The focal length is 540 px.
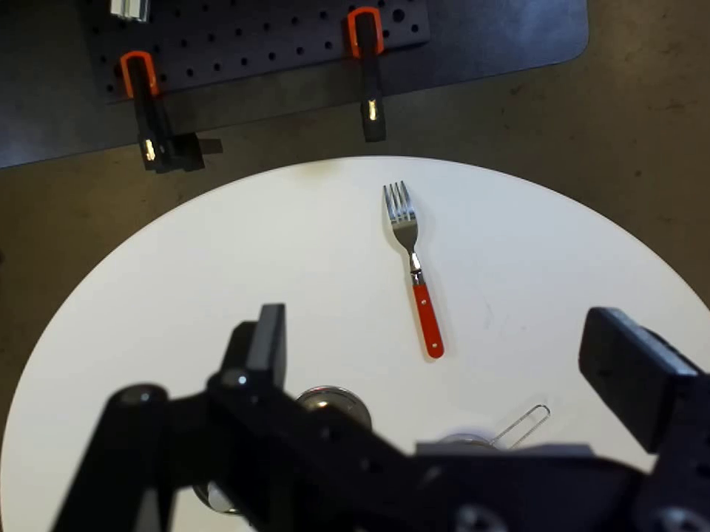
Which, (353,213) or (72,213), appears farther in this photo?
(72,213)

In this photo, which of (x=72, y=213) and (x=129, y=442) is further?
(x=72, y=213)

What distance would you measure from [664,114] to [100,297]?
4.147 ft

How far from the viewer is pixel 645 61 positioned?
1.257m

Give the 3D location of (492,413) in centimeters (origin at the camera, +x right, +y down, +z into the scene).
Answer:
(15.3, 16.5, 61.3)

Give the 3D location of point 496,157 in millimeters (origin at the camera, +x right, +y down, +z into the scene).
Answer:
(335, -257, 1305)

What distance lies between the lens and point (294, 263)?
0.582 meters

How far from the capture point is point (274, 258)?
582mm

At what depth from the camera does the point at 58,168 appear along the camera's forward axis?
1339mm

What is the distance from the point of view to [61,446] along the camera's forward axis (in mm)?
630

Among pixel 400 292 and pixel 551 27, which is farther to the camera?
pixel 400 292

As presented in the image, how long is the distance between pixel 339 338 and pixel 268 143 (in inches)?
31.46

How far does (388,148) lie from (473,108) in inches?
8.53

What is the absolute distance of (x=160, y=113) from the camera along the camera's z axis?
504mm

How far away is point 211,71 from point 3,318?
129.1 cm

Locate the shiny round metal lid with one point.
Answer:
(339, 403)

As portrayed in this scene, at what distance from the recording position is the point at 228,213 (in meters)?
0.576

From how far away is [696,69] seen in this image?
1.258 meters
